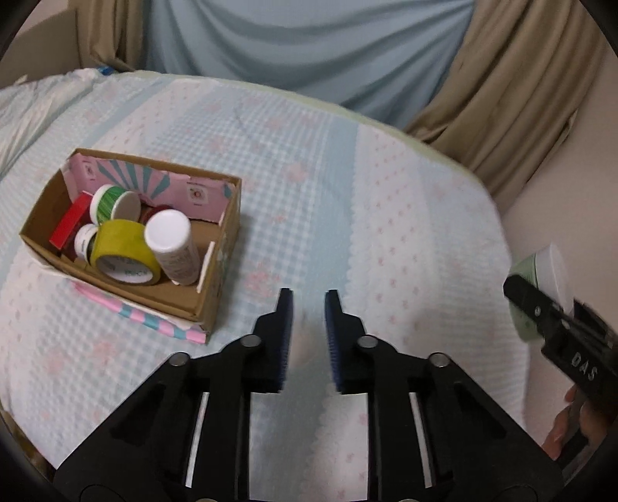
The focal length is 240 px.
(1) Estimate how far from the lens point 225,270 is. (Unit: cm) Tell me briefly.
Solution: 26.7 centimetres.
(2) What's the z-distance of point 168,221 from the camera in cm? Tell me briefly.
Solution: 20.4 centimetres, roughly.
(3) Tell me how far into the scene point 284,77 sits, measured from the camera. (Unit: cm) Tell me briefly.
Solution: Estimated at 75.8 centimetres.
(4) Point 228,372 or point 346,173, which one's closer? Answer in a sentence.
Solution: Point 228,372 is the nearer one.
